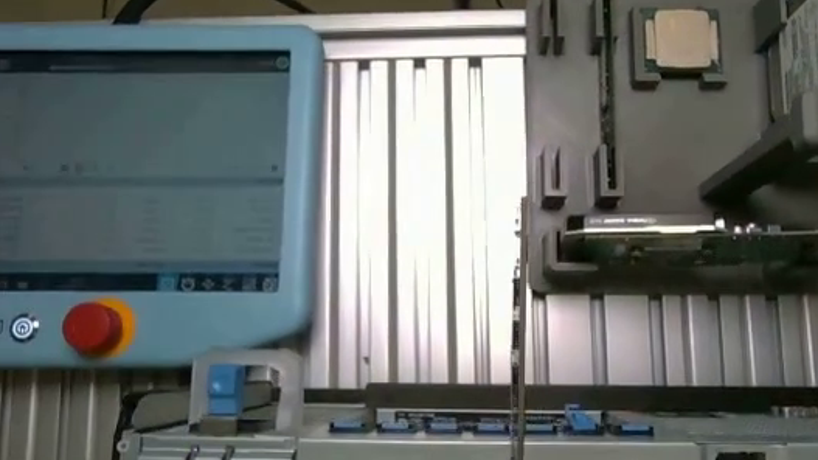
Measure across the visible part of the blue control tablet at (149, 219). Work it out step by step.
Actual size ≈ 22.6 cm
Endpoints: (149, 27), (149, 365)
Size in the image = 365 - 27 = 338 px
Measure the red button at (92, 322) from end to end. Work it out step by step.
Actual size ≈ 3.0 cm
Endpoints: (92, 303), (92, 355)
Size in the image = 355 - 303 = 52 px
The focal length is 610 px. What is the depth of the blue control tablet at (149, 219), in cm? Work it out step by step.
Distance = focal length · actual size / size in the image = 610 · 22.6 / 338 = 40.8 cm
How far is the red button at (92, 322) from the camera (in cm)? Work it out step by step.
Distance = focal length · actual size / size in the image = 610 · 3.0 / 52 = 35.2 cm
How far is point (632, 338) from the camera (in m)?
0.414
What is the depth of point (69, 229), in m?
0.390
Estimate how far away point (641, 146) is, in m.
0.419
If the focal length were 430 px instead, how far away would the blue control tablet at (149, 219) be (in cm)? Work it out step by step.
Distance = focal length · actual size / size in the image = 430 · 22.6 / 338 = 28.8 cm
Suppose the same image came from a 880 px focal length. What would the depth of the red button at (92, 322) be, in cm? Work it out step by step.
Distance = focal length · actual size / size in the image = 880 · 3.0 / 52 = 50.8 cm
